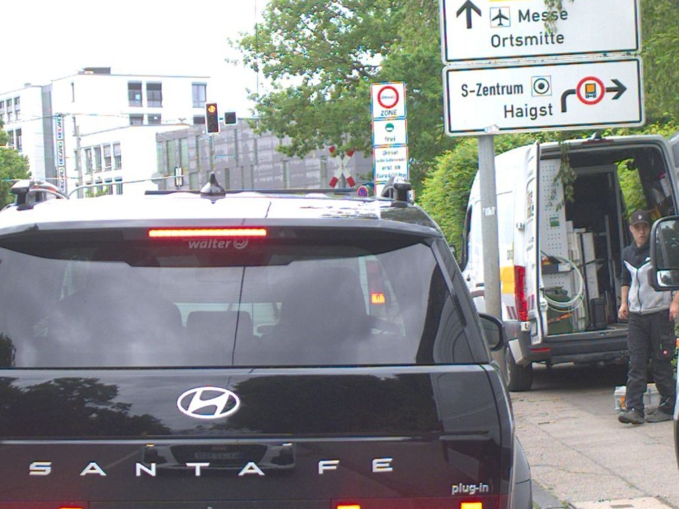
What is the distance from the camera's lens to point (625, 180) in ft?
84.4

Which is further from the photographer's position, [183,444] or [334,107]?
[334,107]

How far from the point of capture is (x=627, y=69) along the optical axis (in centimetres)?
2282

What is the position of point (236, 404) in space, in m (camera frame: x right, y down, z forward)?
(-0.28, 0.40, 6.03)

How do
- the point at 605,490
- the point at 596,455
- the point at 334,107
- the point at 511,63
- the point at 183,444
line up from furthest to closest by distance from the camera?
1. the point at 334,107
2. the point at 511,63
3. the point at 596,455
4. the point at 605,490
5. the point at 183,444

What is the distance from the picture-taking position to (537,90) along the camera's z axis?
2296 cm

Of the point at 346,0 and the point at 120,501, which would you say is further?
the point at 346,0

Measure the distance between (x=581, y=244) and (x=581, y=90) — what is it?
1.60 meters

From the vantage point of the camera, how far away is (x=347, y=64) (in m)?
63.5

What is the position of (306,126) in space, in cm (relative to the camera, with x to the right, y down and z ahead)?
(-95, -366, 6511)

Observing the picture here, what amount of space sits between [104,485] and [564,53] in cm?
1741

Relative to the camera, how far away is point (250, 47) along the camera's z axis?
62.6 metres

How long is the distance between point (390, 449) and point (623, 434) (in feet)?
42.1

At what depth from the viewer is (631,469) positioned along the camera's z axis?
15617 mm

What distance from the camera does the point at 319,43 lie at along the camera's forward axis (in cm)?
6271

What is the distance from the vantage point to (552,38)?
75.2ft

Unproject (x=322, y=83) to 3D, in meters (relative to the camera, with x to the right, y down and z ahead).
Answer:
(-0.47, -4.75, 63.42)

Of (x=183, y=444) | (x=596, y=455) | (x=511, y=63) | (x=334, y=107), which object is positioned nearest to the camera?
(x=183, y=444)

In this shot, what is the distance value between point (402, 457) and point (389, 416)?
0.11 m

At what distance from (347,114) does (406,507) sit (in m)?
55.7

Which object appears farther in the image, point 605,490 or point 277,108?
point 277,108

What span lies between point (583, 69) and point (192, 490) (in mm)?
17316

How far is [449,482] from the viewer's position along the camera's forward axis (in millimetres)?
5970
